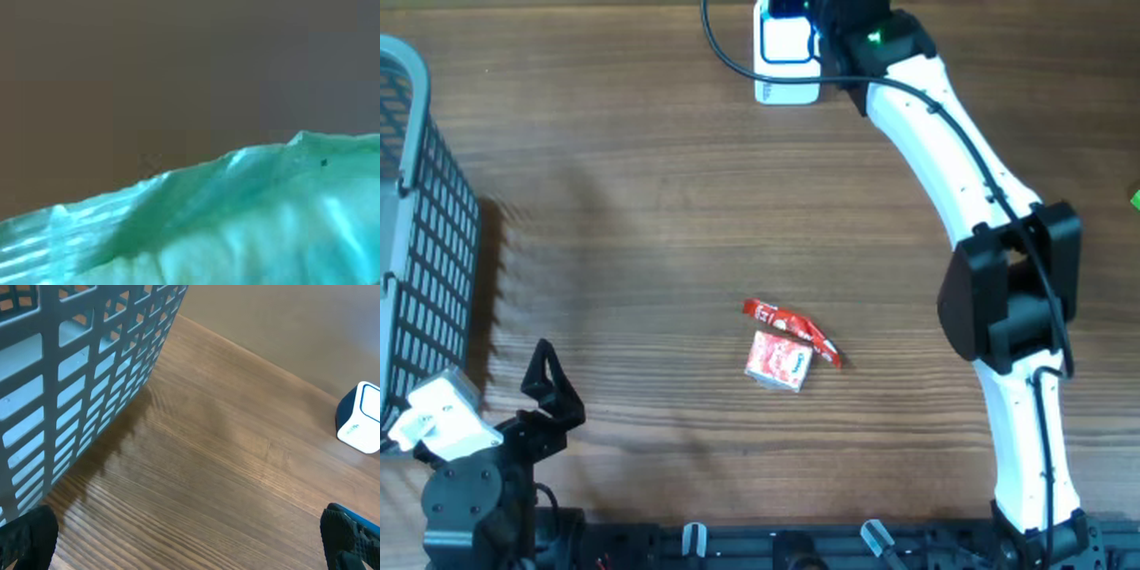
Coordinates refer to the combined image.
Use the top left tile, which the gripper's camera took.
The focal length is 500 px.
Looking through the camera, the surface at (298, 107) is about 20.3 centimetres away.
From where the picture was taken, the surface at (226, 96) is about 21.6 centimetres away.
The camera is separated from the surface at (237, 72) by 20.2 centimetres.
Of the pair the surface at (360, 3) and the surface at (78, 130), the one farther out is the surface at (78, 130).
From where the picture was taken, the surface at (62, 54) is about 23.5 centimetres away.
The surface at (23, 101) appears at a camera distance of 27.7 centimetres.
